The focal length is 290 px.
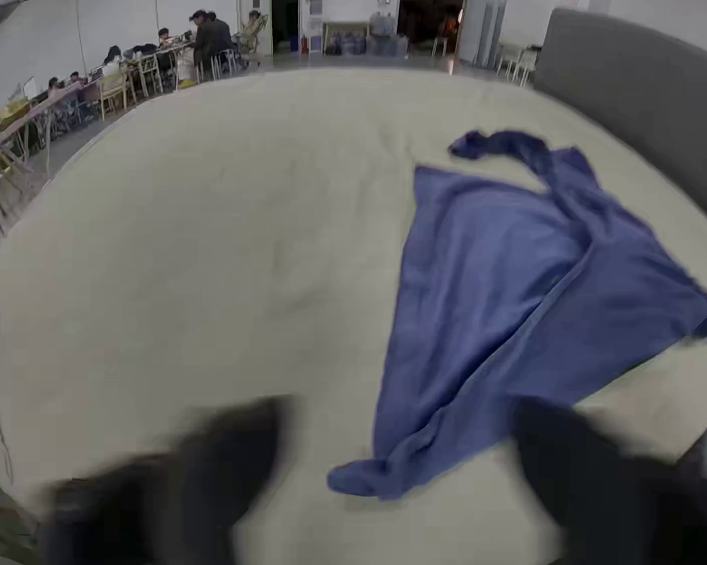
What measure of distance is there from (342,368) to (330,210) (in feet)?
0.651

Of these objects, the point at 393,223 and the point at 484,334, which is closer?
the point at 484,334

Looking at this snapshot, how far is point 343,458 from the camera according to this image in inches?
6.92

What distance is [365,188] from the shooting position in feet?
1.222

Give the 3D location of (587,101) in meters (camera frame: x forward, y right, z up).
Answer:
(0.720, 0.918, 0.736)

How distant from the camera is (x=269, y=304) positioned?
0.844 ft

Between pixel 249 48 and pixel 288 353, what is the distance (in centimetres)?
594.8

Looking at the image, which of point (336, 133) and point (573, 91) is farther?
point (573, 91)

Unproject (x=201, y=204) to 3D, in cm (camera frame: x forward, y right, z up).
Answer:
(36.5, -21.9, 10.6)

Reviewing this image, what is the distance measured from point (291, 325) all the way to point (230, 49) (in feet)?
17.983

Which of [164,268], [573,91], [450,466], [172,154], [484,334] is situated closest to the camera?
[450,466]

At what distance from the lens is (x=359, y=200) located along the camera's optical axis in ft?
1.159

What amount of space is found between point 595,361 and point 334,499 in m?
0.248

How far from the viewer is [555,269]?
250 mm

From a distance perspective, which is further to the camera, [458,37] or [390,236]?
[458,37]

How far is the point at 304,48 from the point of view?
483.4 cm

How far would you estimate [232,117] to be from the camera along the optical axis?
613 millimetres

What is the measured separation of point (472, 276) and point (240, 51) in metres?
5.768

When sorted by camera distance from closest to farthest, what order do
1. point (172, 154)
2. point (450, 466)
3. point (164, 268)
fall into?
point (450, 466) → point (164, 268) → point (172, 154)

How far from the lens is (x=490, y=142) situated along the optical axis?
1.473ft

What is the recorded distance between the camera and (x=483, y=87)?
0.899m

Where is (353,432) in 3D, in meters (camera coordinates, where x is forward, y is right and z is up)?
(0.187, -0.003, -0.107)

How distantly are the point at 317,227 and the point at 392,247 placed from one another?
90 millimetres
